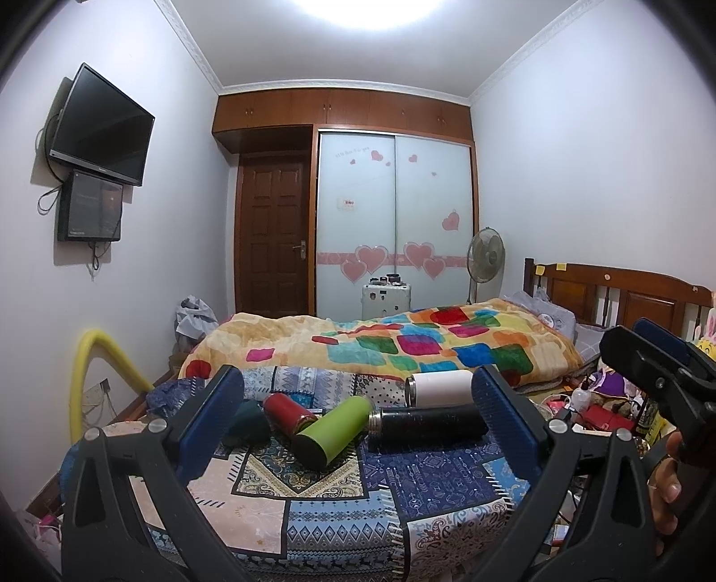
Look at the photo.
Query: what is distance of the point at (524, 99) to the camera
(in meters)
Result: 1.418 m
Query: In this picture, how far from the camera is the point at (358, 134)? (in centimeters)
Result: 224.3 cm
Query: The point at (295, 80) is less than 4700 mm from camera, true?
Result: Yes
